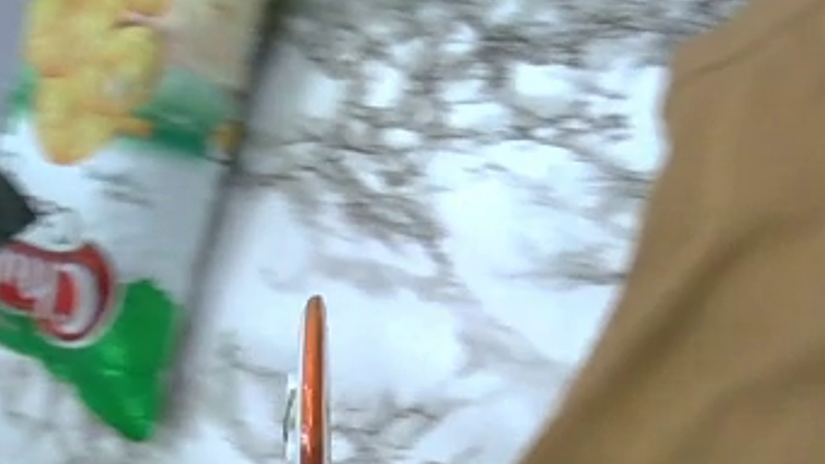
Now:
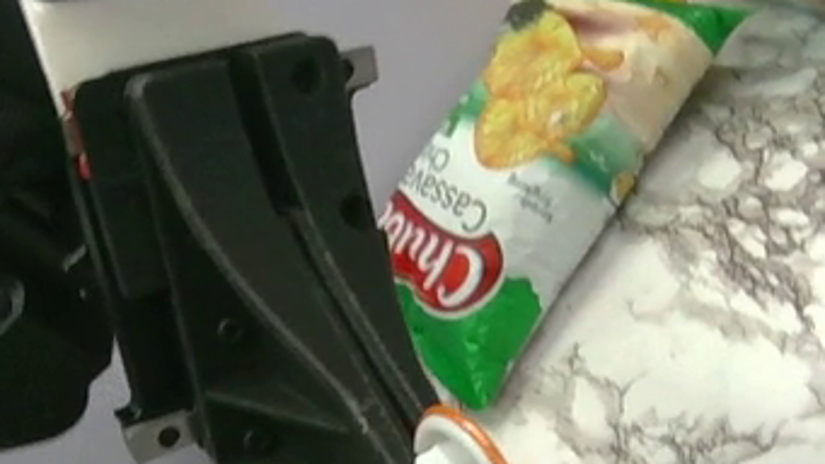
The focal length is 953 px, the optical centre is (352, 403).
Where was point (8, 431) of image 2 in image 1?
moved
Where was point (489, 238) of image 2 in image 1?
[90, 246]
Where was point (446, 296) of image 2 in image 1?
[66, 322]
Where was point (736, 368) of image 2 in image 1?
[386, 329]
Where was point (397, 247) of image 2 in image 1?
out of view
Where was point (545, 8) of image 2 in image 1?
out of view
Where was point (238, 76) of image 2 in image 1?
moved
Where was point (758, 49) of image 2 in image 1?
out of view
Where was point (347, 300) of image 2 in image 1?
moved
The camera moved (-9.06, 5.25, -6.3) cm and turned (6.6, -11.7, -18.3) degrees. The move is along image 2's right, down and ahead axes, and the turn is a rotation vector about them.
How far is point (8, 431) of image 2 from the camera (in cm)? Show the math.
In image 1: it moved, so can't triangulate
Estimated depth: about 33.1 cm
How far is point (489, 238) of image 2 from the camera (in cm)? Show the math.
In image 1: (90, 246)
Lens distortion: small
Without the rotation = (90, 246) rotated by (-6.6, 11.7, 18.3) degrees = (332, 318)
Disparity in x = 332 - 489 = -157 px
Pixels from centre = 332 - 352 = -20 px
Depth = (focal length * move right - pixels from centre * move ahead) / disparity = (953 * (-9.06) - (-20) * (-6.3)) / (-157) = (-8634.18 - 126) / (-157) = -8760.18 / (-157) = 55.8 cm
